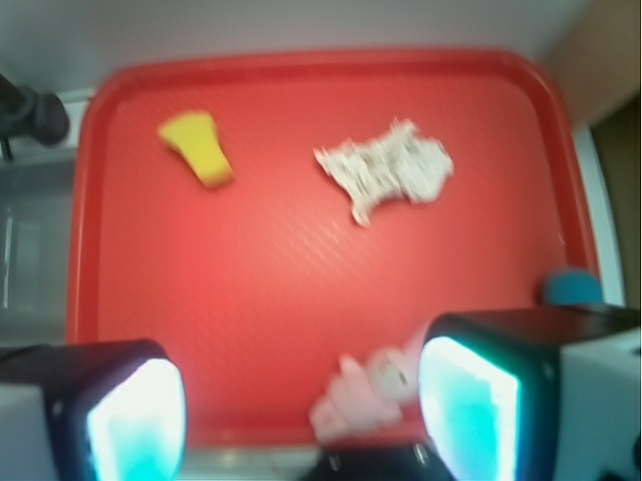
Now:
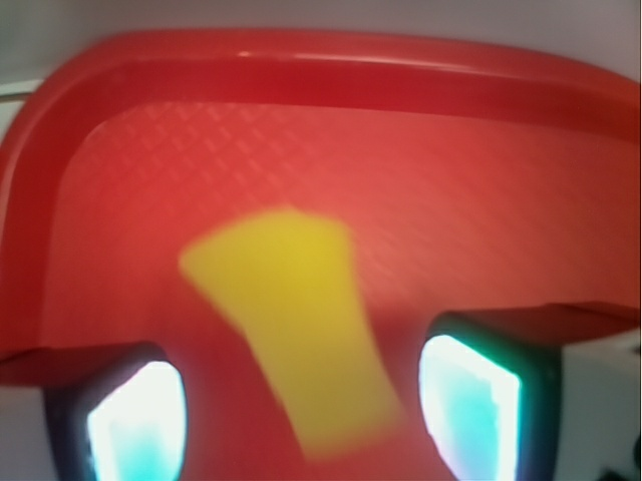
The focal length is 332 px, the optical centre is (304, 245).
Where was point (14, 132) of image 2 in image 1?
[91, 108]
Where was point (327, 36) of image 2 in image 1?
[215, 61]
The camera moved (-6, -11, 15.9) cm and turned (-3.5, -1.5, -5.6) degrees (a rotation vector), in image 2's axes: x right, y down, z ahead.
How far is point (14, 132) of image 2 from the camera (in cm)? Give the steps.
In image 1: (91, 108)
Lens distortion: too large to triangulate
Depth by eye ≈ 10.4 cm
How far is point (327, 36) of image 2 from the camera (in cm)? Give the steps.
In image 1: (215, 61)
Lens distortion: too large to triangulate
Depth by eye ≈ 10.7 cm
